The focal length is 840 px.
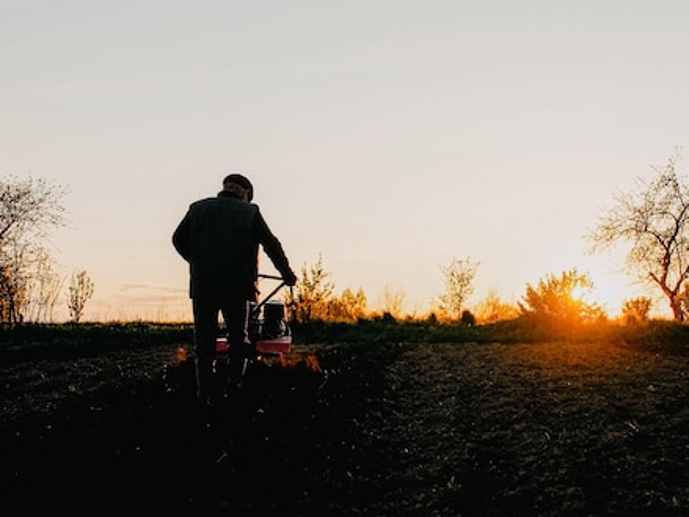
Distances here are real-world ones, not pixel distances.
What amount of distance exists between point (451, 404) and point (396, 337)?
9697mm

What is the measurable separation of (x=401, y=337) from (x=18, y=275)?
10679 millimetres

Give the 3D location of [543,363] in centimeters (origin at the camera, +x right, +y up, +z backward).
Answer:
(286, -151, -1209)

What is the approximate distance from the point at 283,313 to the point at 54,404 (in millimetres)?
2791

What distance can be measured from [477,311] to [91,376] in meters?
17.0

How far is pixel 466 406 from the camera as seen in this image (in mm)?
8511

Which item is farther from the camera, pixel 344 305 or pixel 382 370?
pixel 344 305

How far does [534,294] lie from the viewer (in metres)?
20.6

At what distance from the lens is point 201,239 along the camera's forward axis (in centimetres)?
804

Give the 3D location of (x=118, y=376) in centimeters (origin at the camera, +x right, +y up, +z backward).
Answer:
(-295, -154, -1090)

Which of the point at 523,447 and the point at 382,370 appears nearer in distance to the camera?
the point at 523,447

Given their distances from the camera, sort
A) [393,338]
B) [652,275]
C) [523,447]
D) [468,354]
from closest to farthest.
[523,447]
[468,354]
[393,338]
[652,275]

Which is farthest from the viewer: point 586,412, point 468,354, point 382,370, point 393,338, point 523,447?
point 393,338

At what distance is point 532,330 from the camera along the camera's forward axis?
18701mm

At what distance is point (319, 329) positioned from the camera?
66.0ft

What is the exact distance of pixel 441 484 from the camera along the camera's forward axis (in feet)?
18.3

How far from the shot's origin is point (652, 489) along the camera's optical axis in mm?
5236

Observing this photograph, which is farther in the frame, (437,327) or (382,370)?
(437,327)

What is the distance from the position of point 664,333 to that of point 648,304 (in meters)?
11.4

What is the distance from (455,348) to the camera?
15594mm

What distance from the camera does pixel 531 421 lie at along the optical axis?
7.48 metres

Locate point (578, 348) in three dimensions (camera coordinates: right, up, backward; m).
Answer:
(4.07, -1.56, -14.69)

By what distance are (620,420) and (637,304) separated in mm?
22313
